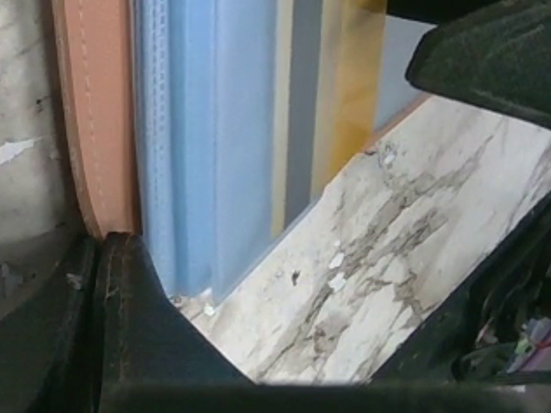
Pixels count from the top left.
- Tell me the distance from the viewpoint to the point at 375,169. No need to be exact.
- 10 in
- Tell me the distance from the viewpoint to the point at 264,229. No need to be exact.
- 7 in
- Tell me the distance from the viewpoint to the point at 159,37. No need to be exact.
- 5 in
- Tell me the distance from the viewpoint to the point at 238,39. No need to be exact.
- 5 in
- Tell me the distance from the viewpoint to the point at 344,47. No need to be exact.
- 7 in
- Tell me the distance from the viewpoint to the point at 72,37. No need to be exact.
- 5 in
